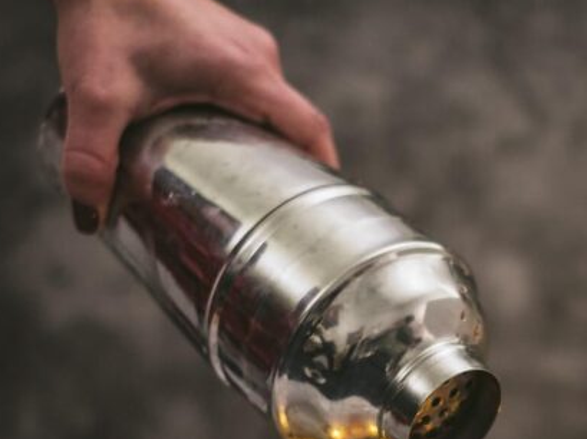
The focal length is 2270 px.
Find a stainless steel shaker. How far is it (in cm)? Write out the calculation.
Location: (302, 290)
Edges: (59, 96), (482, 436)
Size in pixels = √((482 − 59)² + (436 − 96)²) = 543 px
True size ≈ 19.6 cm
Depth = focal length × true size ÷ size in pixels = 2270 × 19.6 ÷ 543 = 81.9 cm
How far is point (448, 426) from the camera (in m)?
0.83
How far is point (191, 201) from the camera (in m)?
0.87
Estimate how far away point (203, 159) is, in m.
0.89
